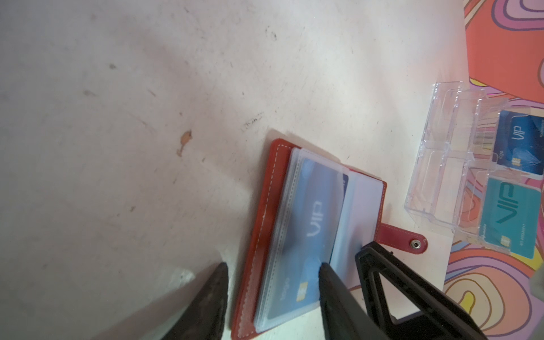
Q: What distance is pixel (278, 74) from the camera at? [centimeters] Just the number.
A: 10.4
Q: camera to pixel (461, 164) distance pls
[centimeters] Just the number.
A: 27.5
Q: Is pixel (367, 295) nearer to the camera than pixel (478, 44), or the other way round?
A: pixel (367, 295)
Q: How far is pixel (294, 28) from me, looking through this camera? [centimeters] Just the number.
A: 10.8
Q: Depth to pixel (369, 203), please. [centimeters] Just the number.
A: 17.0
